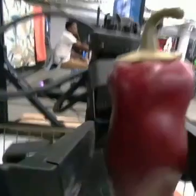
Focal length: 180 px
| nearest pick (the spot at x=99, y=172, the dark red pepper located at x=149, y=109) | the dark red pepper located at x=149, y=109 |
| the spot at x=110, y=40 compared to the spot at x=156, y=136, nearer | the spot at x=156, y=136 |
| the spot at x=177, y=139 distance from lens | 3 inches |
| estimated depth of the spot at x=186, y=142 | 3 inches |
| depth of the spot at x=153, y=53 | 3 inches |
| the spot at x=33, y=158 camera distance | 3 inches |
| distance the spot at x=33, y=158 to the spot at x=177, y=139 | 2 inches |
